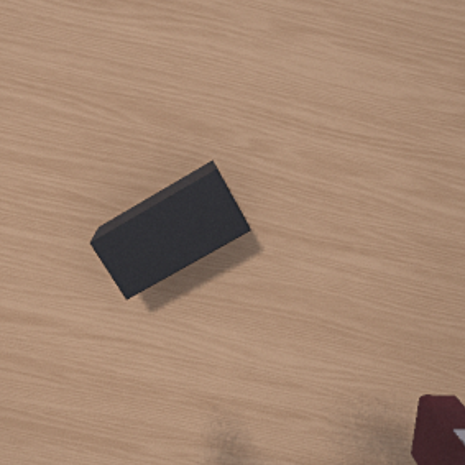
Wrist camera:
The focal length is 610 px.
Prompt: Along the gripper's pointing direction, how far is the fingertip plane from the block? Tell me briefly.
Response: 256 mm along the approach axis.

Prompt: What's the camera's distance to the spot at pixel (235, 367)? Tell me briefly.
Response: It's about 477 mm away.

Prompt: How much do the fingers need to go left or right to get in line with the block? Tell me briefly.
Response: Best guess: 10 mm to the left.

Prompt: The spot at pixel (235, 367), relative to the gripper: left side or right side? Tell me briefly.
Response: Hmm, right.

